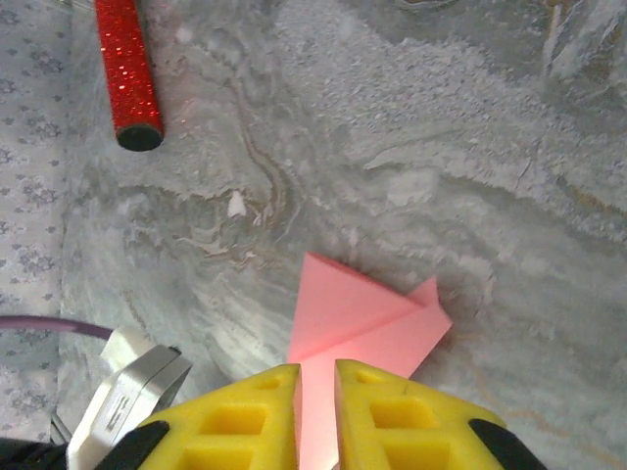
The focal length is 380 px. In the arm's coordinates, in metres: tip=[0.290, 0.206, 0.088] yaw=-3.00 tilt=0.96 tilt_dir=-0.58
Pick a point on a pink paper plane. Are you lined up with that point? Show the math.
Pink paper plane: at (349, 317)
Where the gripper would land, going straight down: (462, 344)
Error right in the image ≈ -0.049 m
Error up in the image ≈ 0.009 m
Image right, in the arm's axes = (cos(yaw), sin(yaw)) = (cos(-3.00), sin(-3.00)) = (-0.990, -0.141)
Image up, in the arm's axes = (-sin(yaw), cos(yaw)) = (0.141, -0.990)
Move = error right * image right + error up * image up = -0.049 * (-0.990, -0.141) + 0.009 * (0.141, -0.990) = (0.050, -0.002) m
Target = tip + move = (0.290, 0.206) + (0.050, -0.002) = (0.340, 0.204) m
Distance to move = sqrt(0.050^2 + (-0.002)^2) = 0.050 m
Lined up (within 0.02 m)? 0.050 >= 0.02, so no
